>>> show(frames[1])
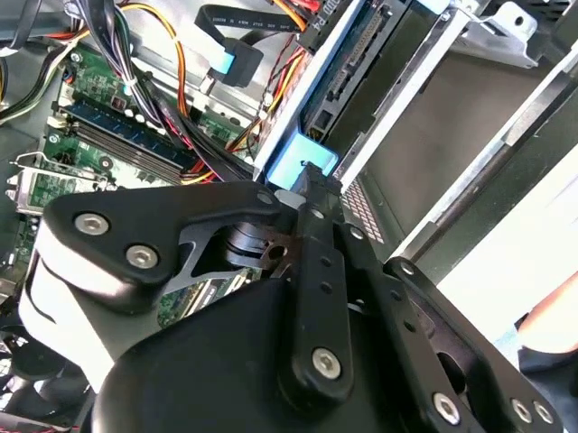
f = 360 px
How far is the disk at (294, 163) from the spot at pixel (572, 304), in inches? 17.5
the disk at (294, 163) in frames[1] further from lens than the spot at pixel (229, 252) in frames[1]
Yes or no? yes
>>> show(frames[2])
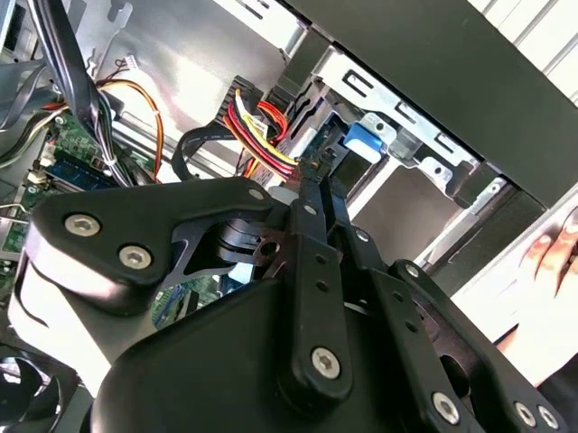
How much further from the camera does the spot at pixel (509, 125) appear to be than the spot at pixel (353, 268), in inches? 1.1
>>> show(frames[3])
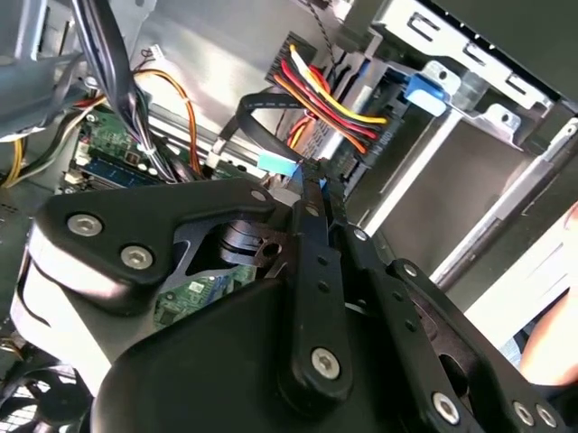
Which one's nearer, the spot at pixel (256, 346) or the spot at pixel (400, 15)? spot at pixel (256, 346)
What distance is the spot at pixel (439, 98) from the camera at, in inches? 5.8
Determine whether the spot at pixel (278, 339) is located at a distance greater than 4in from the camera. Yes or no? no
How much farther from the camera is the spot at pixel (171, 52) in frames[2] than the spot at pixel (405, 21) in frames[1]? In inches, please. 5.5
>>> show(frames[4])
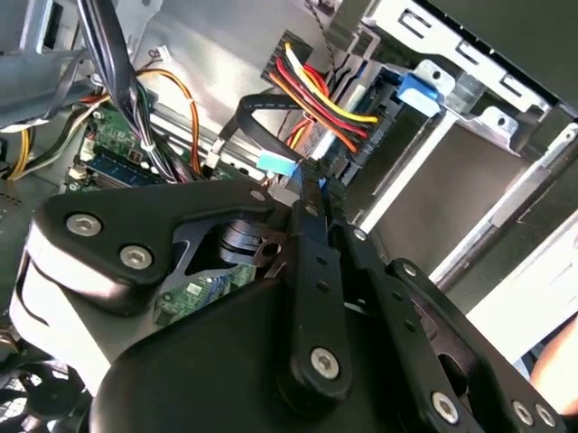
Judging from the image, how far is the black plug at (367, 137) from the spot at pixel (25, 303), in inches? 5.0
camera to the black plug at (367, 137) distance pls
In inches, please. 5.9
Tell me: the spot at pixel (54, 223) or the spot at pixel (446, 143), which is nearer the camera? spot at pixel (54, 223)
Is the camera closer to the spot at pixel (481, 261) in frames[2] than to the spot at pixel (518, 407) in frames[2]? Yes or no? no
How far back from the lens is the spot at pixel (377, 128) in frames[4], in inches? 5.8
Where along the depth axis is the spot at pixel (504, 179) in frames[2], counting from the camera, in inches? 6.2
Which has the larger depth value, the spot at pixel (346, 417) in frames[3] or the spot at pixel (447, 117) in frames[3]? spot at pixel (447, 117) in frames[3]
